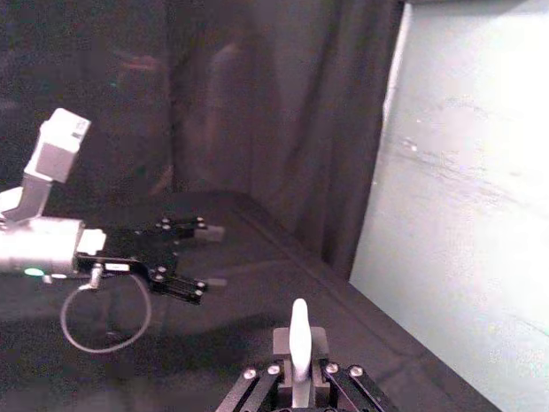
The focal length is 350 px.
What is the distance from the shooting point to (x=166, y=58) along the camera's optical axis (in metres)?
0.720

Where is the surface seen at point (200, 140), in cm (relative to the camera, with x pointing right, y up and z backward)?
(-17.5, 15.5, -82.8)

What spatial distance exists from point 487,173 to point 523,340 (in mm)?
318

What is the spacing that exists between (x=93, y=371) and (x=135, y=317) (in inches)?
3.49

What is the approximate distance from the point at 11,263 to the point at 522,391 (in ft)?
2.742

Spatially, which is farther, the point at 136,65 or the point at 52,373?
the point at 136,65

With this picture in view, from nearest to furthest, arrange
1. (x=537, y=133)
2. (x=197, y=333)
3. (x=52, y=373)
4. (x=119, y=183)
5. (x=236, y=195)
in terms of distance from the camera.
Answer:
(x=52, y=373)
(x=197, y=333)
(x=537, y=133)
(x=119, y=183)
(x=236, y=195)

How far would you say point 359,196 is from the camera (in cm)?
89.0

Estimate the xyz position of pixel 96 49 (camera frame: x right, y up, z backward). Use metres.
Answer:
(-0.341, 0.301, -0.666)

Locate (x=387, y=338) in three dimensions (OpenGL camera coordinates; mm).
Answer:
(151, -177, -463)

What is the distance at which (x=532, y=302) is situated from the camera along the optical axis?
0.618m

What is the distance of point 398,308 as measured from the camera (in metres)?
0.884

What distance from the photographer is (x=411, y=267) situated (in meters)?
0.836

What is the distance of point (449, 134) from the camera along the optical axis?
72.5cm

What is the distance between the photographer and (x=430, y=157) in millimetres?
766

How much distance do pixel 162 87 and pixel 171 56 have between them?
66mm

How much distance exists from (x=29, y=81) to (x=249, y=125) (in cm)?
44.5

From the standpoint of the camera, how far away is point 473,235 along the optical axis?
27.55 inches

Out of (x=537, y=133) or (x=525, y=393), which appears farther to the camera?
(x=525, y=393)

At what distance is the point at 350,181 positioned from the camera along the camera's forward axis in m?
0.889

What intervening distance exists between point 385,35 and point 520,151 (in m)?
0.377

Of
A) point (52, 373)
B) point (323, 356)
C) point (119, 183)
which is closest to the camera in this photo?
point (323, 356)

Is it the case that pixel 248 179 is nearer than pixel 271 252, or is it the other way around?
pixel 271 252
